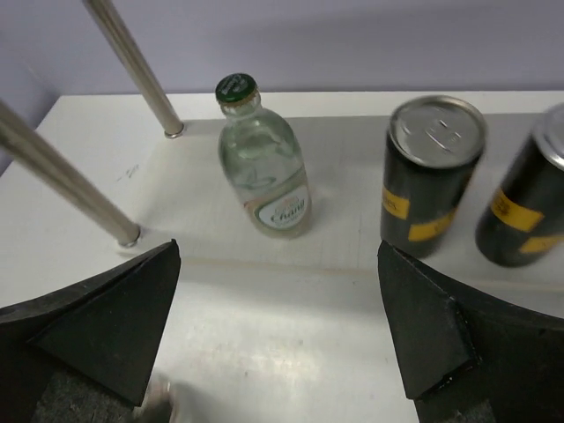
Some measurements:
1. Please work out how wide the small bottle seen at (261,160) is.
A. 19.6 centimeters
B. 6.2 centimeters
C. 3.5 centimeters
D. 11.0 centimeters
B. 6.2 centimeters
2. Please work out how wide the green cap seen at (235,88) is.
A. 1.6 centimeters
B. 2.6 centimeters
B. 2.6 centimeters
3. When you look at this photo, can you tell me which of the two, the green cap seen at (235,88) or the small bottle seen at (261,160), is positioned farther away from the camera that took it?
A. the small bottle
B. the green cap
A. the small bottle
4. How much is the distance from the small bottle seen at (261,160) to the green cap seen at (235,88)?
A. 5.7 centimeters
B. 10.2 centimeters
A. 5.7 centimeters
